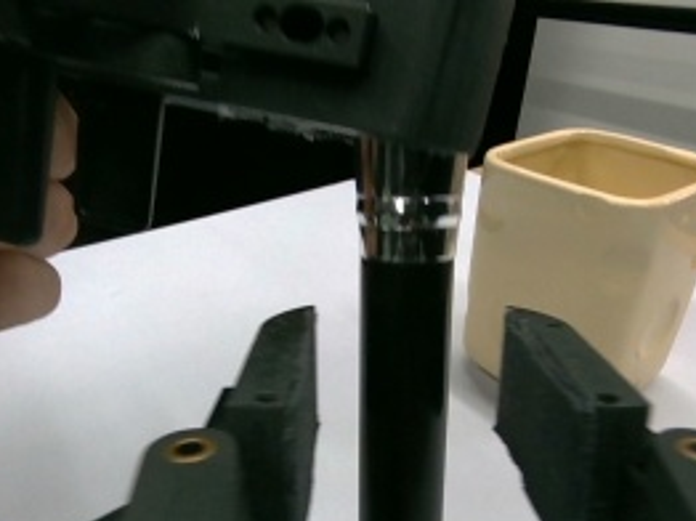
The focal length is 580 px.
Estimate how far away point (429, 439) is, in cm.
10.4
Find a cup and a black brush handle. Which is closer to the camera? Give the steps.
Cup: pixel (596, 253), depth ~ 21.5 cm
Black brush handle: pixel (402, 439), depth ~ 10.2 cm
Compare the depths: 10.2 < 21.5
Closer: black brush handle
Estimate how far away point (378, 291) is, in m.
0.098
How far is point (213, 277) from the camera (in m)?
0.384
